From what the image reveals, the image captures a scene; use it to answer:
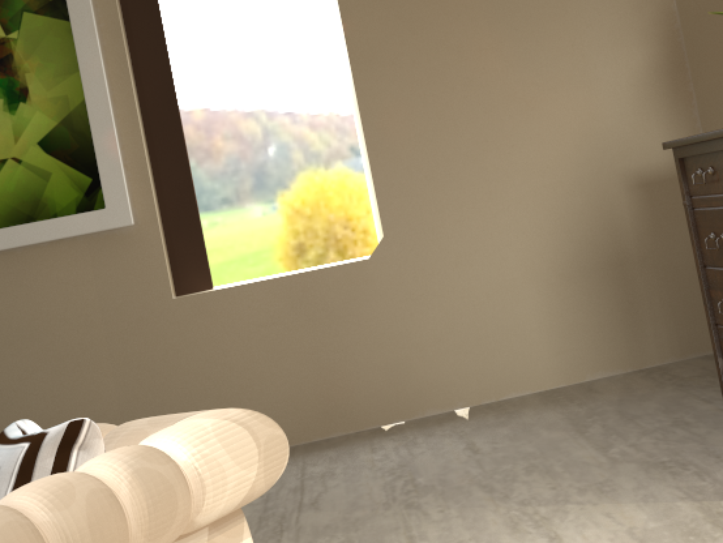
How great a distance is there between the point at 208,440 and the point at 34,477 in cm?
21

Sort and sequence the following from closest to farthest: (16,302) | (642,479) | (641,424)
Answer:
(642,479), (641,424), (16,302)

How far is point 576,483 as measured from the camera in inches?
116

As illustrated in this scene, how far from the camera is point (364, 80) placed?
4.23 m

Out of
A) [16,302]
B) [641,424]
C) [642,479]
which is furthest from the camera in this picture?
[16,302]

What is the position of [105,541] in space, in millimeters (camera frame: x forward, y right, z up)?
(1291, -275, -289)

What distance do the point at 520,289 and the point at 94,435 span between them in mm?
2974

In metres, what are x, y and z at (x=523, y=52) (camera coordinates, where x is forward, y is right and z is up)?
(4.27, 0.61, 0.82)

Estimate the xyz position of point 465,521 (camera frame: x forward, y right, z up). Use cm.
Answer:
(283, 25, -60)

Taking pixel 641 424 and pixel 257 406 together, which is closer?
pixel 641 424

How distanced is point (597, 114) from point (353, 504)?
1864mm

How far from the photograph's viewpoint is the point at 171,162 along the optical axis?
4.30 meters

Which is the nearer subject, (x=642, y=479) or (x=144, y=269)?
(x=642, y=479)

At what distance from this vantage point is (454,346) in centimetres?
429

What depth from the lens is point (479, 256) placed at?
4.29m

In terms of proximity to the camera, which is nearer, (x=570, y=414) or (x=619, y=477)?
(x=619, y=477)

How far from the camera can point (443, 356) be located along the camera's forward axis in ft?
14.1

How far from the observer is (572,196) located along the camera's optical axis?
14.1 feet

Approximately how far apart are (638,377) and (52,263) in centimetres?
214

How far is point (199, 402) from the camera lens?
4.23 m

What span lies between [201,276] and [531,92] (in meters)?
1.41

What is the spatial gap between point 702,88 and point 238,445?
320 centimetres

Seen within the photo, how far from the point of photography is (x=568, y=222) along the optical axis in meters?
4.30
